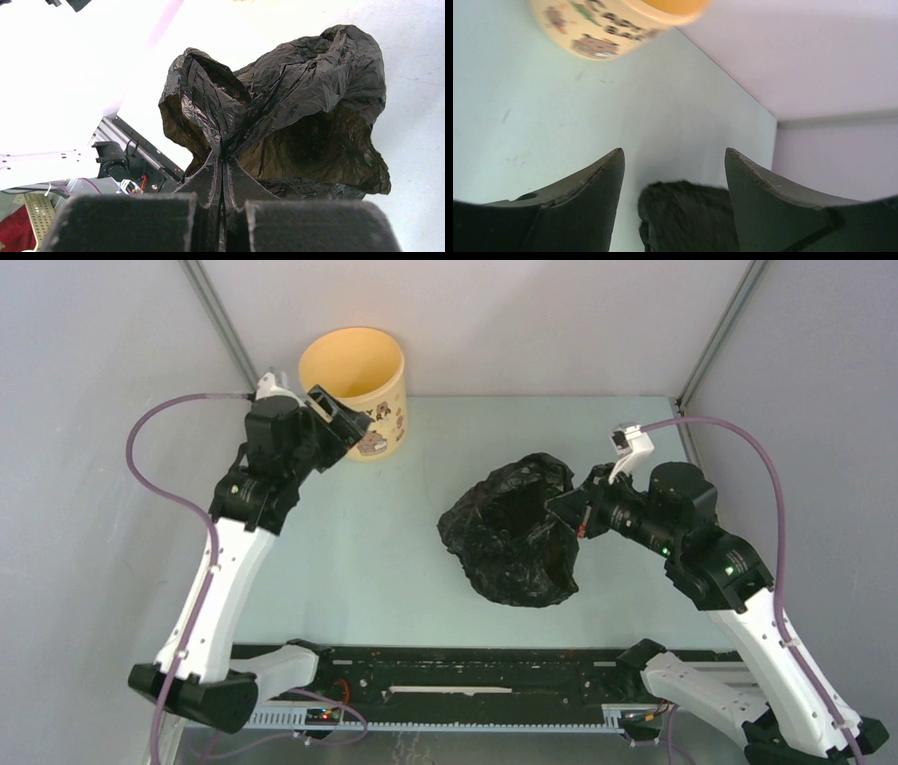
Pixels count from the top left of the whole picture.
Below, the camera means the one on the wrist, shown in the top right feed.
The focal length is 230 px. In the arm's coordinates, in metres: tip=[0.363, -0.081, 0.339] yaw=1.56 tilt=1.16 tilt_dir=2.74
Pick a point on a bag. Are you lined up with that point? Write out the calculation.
Bag: at (684, 215)
Going straight down, the gripper lands at: (552, 156)
Offset right in the picture ≈ 0.189 m
Offset up in the picture ≈ -0.107 m
Picture right, in the arm's axes = (cos(yaw), sin(yaw)) = (cos(1.56), sin(1.56)) = (0.011, 1.000)
Picture up, in the arm's axes = (-sin(yaw), cos(yaw)) = (-1.000, 0.011)
Move = offset right * picture right + offset up * picture up = 0.189 * (0.011, 1.000) + (-0.107) * (-1.000, 0.011) = (0.109, 0.188) m
Goal = tip + move = (0.363, -0.081) + (0.109, 0.188) = (0.472, 0.107) m
Distance to move = sqrt(0.109^2 + 0.188^2) = 0.217 m
Lined up (within 0.02 m)? 0.217 >= 0.02, so no
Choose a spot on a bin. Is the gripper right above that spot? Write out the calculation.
Bin: at (610, 23)
Going straight down, the gripper lands at: (552, 156)
Offset right in the picture ≈ 0.020 m
Offset up in the picture ≈ 0.175 m
Picture right, in the arm's axes = (cos(yaw), sin(yaw)) = (cos(1.56), sin(1.56)) = (0.011, 1.000)
Picture up, in the arm's axes = (-sin(yaw), cos(yaw)) = (-1.000, 0.011)
Move = offset right * picture right + offset up * picture up = 0.020 * (0.011, 1.000) + 0.175 * (-1.000, 0.011) = (-0.175, 0.022) m
Goal = tip + move = (0.363, -0.081) + (-0.175, 0.022) = (0.188, -0.059) m
Distance to move = sqrt((-0.175)^2 + 0.022^2) = 0.176 m
Lined up (within 0.02 m)? 0.176 >= 0.02, so no
